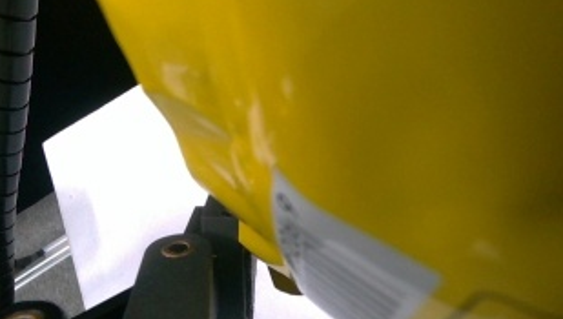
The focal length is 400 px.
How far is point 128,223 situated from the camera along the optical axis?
0.941 feet

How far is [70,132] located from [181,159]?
5.86 inches

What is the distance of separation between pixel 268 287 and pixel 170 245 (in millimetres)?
147

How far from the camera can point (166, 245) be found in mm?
88

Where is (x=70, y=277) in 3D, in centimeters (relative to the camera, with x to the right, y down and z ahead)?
(-59.7, 33.5, 110.8)

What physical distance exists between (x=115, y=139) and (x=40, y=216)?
1.152 meters

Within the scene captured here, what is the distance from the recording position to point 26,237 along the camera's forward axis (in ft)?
4.102

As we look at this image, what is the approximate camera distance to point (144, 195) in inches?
11.80

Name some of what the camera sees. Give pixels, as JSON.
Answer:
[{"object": "pouch", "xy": [443, 130]}]

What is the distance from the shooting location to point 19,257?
1.206m

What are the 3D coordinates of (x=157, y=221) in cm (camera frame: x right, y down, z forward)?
(-8.8, 4.4, 28.0)

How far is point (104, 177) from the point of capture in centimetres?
32.8

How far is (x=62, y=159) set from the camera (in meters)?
0.361

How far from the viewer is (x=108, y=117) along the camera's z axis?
38.5 centimetres
